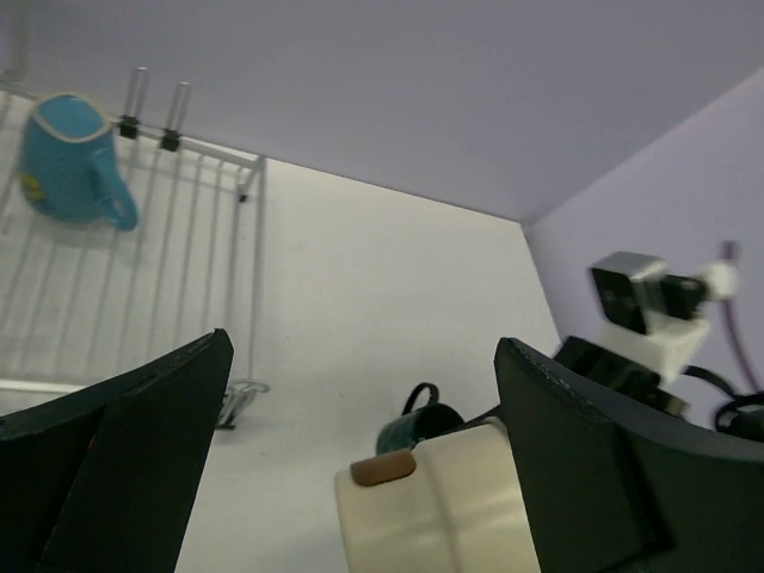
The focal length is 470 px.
Question: To look directly at the blue mug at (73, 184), should a person sharing the camera's viewpoint turn left or right?
Answer: left

Question: From the wrist camera's view, on which side of the gripper, left or right, could another object sit without sharing the blue mug's side?
Answer: right

